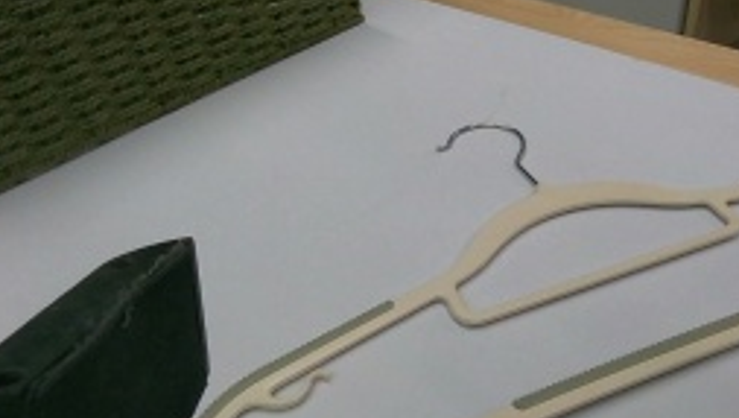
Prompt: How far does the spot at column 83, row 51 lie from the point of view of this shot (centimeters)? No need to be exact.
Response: Roughly 41 cm from the viewpoint.

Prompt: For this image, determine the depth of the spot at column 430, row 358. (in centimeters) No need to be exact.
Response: That's 27 cm.

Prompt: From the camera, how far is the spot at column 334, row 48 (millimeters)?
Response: 513 mm or so.

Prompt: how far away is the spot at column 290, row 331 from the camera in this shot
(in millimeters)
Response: It's about 289 mm away.

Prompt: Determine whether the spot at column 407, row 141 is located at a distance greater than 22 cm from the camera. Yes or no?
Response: Yes

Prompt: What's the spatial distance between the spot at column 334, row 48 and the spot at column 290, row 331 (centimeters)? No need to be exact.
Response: About 29 cm apart.

